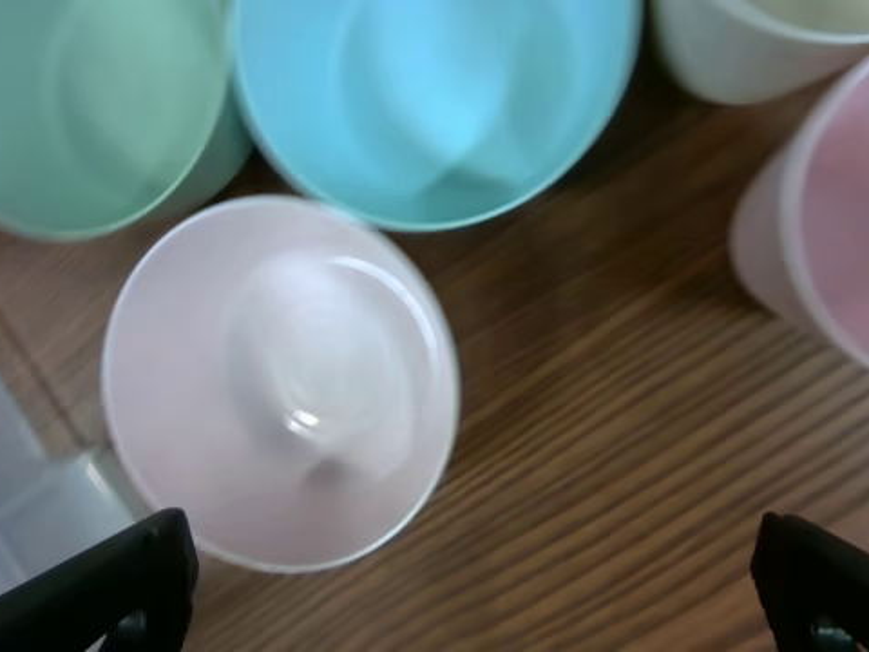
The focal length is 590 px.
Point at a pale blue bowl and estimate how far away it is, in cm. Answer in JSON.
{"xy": [428, 102], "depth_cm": 21.5}
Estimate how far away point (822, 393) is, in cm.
20.6
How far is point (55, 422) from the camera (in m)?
0.250
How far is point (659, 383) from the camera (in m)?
0.213
